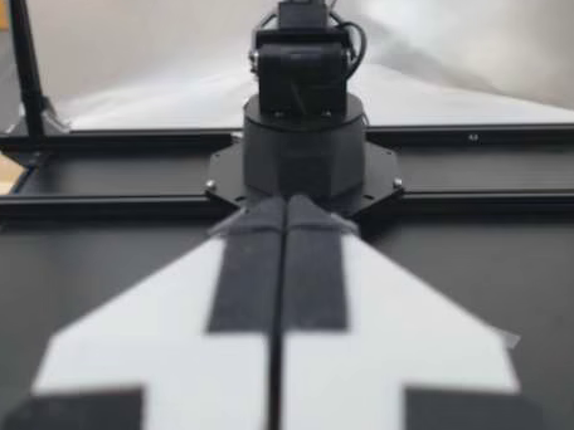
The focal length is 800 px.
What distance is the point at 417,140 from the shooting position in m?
0.980

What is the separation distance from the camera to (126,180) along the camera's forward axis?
892 mm

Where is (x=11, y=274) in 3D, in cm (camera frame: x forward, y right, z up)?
(73.4, -25.3, -5.5)

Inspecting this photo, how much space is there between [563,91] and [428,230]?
0.397 meters

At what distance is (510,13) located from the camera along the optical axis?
1.036 metres

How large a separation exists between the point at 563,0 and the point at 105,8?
0.576 meters

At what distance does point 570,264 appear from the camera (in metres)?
0.734

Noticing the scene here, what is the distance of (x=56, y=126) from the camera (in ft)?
3.230

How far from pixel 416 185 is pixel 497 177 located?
94 millimetres

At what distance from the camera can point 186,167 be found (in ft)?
3.021

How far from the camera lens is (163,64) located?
105.6 cm

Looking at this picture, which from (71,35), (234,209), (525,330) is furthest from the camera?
(71,35)

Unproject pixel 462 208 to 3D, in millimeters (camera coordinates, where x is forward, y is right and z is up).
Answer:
(823, 179, 7)

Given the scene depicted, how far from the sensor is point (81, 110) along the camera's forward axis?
1.045m

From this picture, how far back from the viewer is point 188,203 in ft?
2.698

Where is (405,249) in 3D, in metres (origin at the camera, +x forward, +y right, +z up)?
(0.763, 0.113, -0.033)

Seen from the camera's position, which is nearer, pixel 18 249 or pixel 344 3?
pixel 18 249

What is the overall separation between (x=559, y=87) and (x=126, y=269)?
0.644 m

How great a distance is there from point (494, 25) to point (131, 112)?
1.587ft

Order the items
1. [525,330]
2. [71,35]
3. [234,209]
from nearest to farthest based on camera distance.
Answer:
[525,330] < [234,209] < [71,35]

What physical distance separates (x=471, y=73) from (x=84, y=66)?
1.678 ft

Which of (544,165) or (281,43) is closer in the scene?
(281,43)

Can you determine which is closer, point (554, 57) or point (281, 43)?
point (281, 43)
